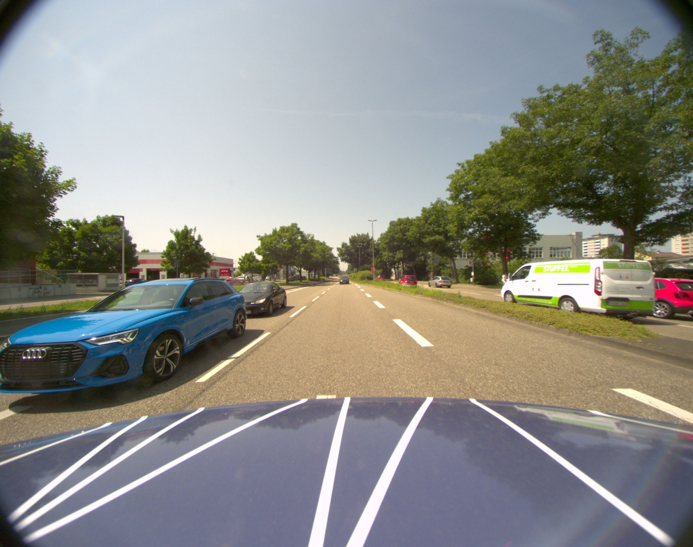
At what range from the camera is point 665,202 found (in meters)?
14.5

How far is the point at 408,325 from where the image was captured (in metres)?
7.75

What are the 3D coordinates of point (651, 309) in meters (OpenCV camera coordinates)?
(7.64, 0.85, 6.12)

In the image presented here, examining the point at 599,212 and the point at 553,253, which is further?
the point at 553,253

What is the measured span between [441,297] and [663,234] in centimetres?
1535

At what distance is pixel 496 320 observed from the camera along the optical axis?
26.6 feet

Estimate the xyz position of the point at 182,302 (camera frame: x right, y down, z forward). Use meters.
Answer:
(-3.56, 0.57, 5.23)

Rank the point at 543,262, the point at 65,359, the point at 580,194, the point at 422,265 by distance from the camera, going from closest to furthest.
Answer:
the point at 65,359
the point at 580,194
the point at 422,265
the point at 543,262

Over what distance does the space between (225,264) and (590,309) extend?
7731 centimetres

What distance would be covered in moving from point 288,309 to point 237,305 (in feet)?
20.7

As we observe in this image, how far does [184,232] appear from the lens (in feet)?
109

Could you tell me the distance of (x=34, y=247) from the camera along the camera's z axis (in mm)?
9515

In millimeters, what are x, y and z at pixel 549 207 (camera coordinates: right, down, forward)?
(17344, -5868, 20901)

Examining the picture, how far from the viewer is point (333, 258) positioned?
75101 mm

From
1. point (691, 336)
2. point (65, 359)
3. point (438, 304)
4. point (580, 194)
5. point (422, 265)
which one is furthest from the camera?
point (422, 265)

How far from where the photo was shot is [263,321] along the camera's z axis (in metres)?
9.43

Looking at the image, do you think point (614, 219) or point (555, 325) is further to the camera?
point (614, 219)

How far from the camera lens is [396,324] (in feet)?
26.1

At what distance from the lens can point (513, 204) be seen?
1764 centimetres

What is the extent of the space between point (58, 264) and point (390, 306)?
3598 centimetres

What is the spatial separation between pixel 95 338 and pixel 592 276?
11603 mm

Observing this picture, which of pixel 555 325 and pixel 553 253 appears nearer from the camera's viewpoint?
pixel 555 325

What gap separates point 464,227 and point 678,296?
20747 millimetres
